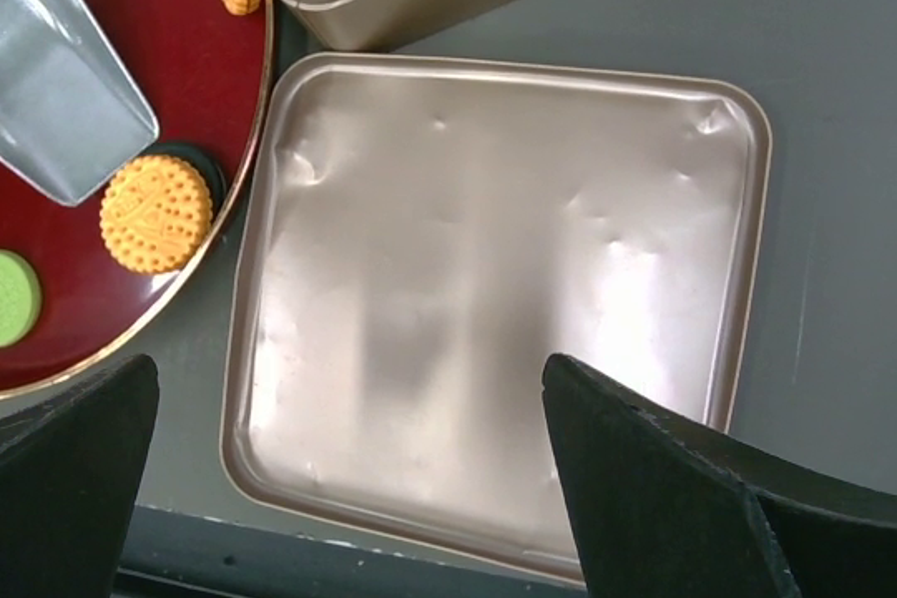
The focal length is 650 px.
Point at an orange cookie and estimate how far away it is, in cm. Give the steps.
Position in the image: (156, 210)
Endpoints: (156, 155), (156, 273)
Apparent size = 273 − 155 = 118 px
True size ≈ 4.8 cm
Distance = focal length × true size ÷ apparent size = 650 × 4.8 ÷ 118 = 26.4 cm
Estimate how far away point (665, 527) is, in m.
0.091
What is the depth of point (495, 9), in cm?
25.8
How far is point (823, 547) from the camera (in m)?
0.060
